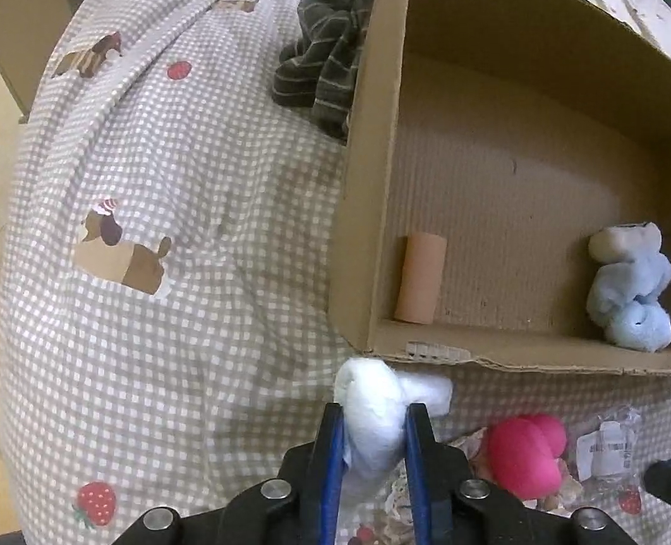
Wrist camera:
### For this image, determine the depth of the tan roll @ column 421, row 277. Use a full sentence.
The tan roll @ column 421, row 277 is at a depth of 21.2 centimeters.

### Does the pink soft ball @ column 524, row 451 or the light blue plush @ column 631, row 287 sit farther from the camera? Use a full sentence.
As for the pink soft ball @ column 524, row 451 and the light blue plush @ column 631, row 287, the farther away is the light blue plush.

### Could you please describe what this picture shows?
A gripper with blue-edged fingers is at a bundled white item on a checked cloth printed with dogs and strawberries, next to an open cardboard box holding a tan cylinder and a light blue fluffy item.

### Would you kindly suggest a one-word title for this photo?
Gripping

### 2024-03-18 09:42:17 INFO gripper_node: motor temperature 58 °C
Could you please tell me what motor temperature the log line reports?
58 °C

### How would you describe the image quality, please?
Fairly clear but slightly soft

